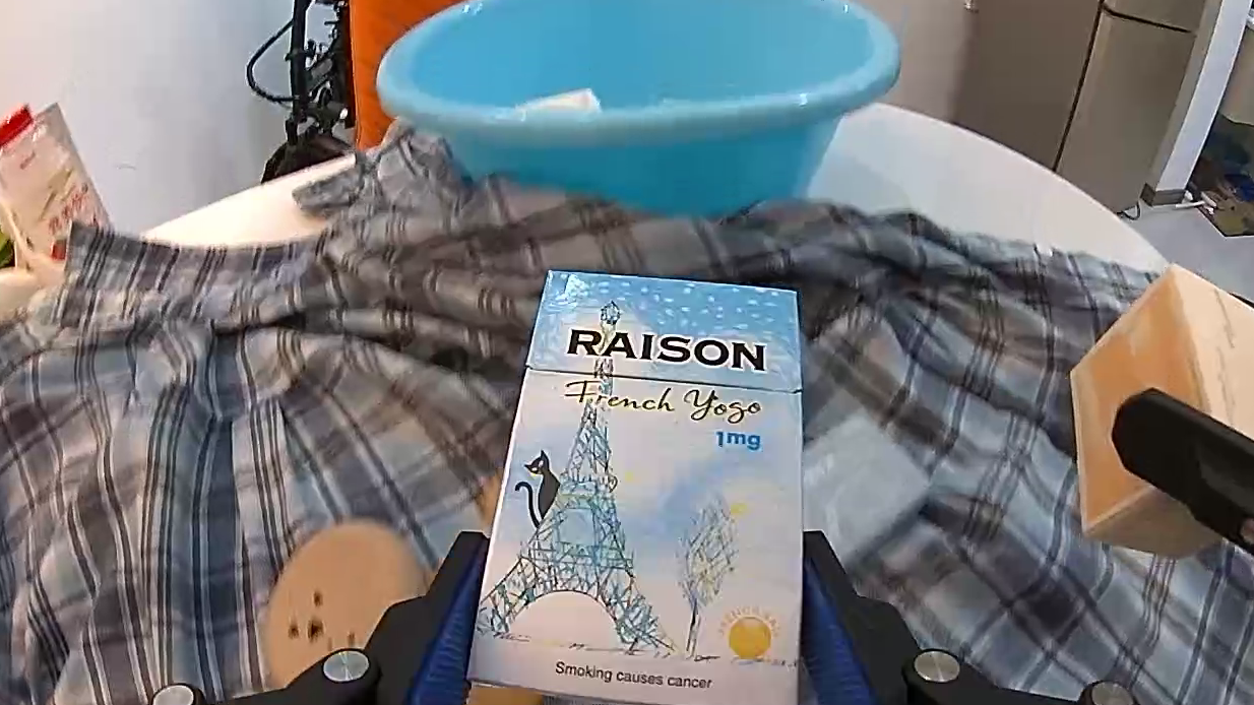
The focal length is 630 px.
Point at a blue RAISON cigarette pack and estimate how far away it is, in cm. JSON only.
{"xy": [643, 541], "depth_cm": 10.6}
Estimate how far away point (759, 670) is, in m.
0.09
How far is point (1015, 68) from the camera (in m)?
1.38
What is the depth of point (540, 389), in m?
0.12
